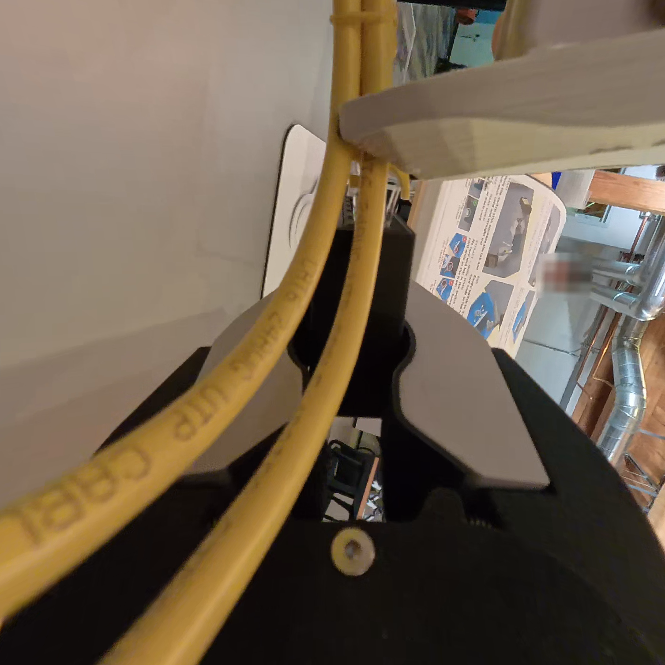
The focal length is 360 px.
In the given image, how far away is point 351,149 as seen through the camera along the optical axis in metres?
0.07

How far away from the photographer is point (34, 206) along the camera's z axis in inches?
6.96

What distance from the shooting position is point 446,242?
42.1cm

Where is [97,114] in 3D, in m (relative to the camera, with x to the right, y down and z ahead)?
(-0.124, -0.117, 0.189)

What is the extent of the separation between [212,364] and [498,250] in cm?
47.8

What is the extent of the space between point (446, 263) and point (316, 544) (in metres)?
0.42

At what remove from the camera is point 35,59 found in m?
0.16

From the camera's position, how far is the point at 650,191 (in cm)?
219.0

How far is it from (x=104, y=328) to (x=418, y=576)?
250mm

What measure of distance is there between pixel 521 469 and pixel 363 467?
3.08 metres

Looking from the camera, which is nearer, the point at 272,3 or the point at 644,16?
the point at 644,16

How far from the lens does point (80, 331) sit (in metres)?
0.22

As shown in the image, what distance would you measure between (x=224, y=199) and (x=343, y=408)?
0.884 feet

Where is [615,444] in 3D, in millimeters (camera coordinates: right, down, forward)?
(55, 21, 67)

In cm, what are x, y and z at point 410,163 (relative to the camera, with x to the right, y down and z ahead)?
(1.6, -3.5, 6.9)

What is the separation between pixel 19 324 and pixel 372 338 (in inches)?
7.65

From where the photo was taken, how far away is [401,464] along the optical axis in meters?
0.07

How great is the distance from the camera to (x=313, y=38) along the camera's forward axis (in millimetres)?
369

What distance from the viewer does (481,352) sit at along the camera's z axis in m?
0.09

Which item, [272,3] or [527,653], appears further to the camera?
[272,3]
